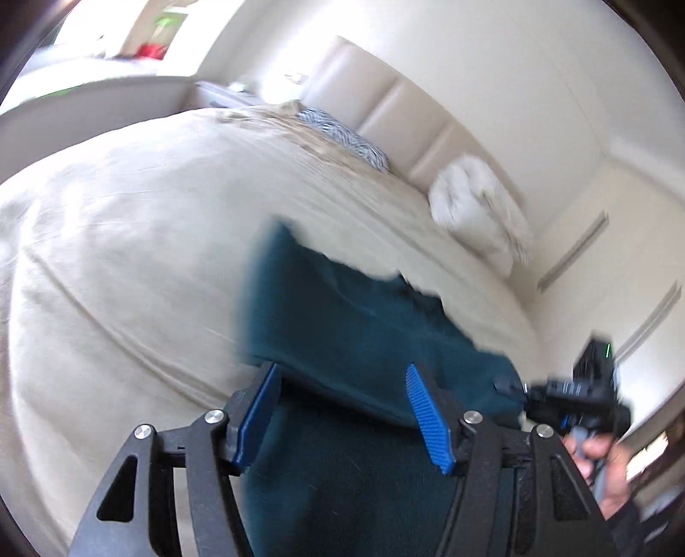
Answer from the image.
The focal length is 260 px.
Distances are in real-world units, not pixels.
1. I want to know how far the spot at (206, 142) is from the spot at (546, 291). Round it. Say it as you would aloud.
one hundred inches
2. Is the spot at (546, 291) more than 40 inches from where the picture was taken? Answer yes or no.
yes
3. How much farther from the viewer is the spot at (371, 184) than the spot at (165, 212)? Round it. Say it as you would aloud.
twenty-nine inches
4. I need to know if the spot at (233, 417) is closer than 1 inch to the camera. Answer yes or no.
no
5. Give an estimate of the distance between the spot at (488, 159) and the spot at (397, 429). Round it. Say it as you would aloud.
eighty-five inches
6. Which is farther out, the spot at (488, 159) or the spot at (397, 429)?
the spot at (488, 159)
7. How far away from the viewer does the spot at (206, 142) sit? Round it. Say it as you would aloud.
fifteen inches
